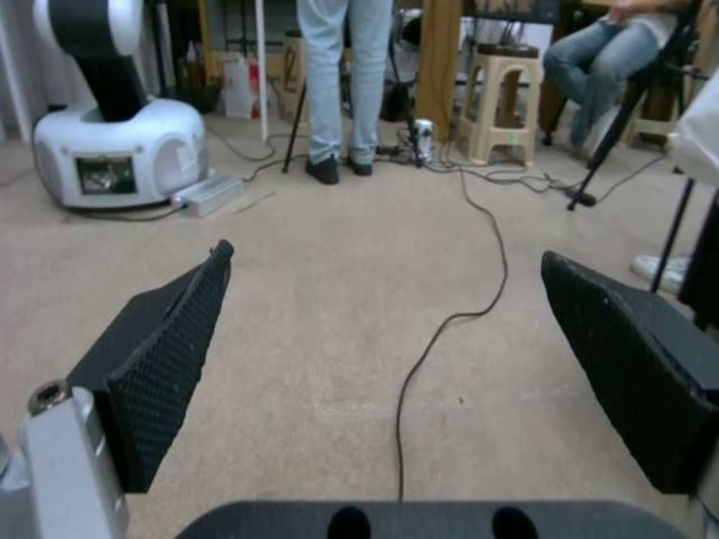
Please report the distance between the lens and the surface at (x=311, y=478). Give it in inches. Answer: 21.9 inches.
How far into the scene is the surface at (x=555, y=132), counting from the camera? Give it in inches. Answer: Its depth is about 99.6 inches.
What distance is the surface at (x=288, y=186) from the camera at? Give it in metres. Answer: About 1.487 metres.
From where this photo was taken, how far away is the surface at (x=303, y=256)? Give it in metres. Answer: The surface at (x=303, y=256) sits about 1.070 metres away.
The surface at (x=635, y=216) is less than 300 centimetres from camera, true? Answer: Yep.
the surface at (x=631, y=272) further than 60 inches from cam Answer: Nope.
